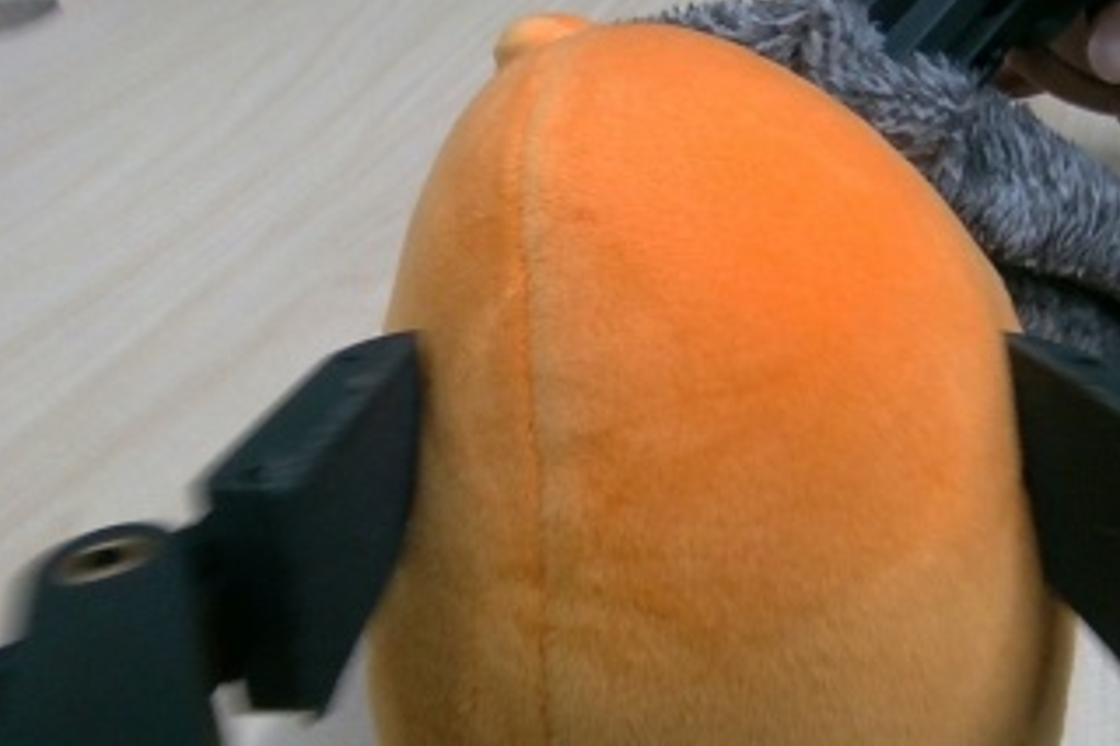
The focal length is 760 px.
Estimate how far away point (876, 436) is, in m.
0.081
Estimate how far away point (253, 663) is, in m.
0.062
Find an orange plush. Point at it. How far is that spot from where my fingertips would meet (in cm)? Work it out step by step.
Where the fingertips would meet: pixel (701, 376), depth ≈ 11.4 cm
Orange plush: pixel (722, 562), depth ≈ 7.6 cm
Ahead = object depth − fingertip depth = 7.6 − 11.4 = -3.8 cm
Right of the fingertips ≈ -0.1 cm
Down from the fingertips ≈ 1.6 cm
Total distance = √(ahead² + right² + down²) = √((-3.8)² + (-0.1)² + 1.6²) = 4.1 cm
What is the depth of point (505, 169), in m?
0.087
